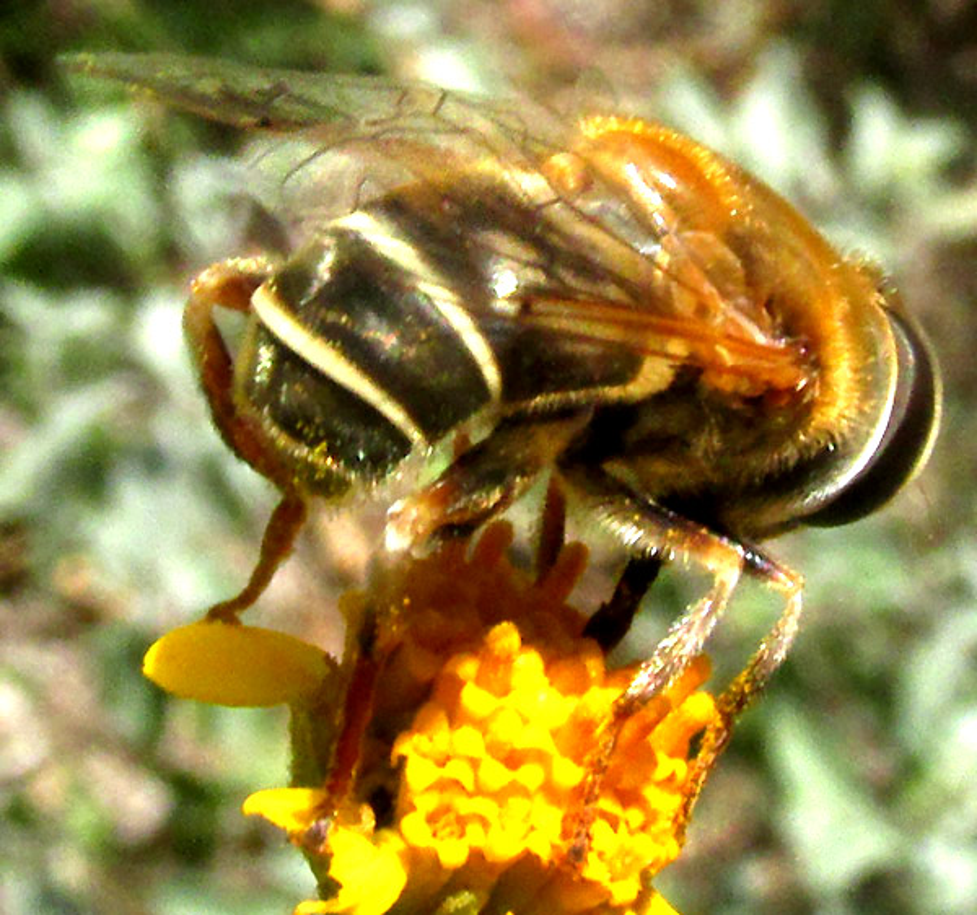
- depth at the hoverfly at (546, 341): 0.03 m.
